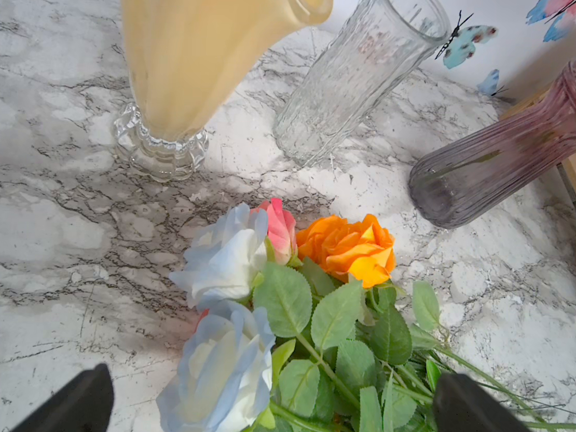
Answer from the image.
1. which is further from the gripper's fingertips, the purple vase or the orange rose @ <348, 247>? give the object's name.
The purple vase
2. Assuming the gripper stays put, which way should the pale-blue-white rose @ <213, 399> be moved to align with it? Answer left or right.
Right
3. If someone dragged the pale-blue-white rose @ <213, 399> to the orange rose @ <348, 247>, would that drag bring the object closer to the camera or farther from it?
Farther
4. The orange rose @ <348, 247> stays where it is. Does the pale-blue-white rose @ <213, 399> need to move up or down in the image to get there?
Up
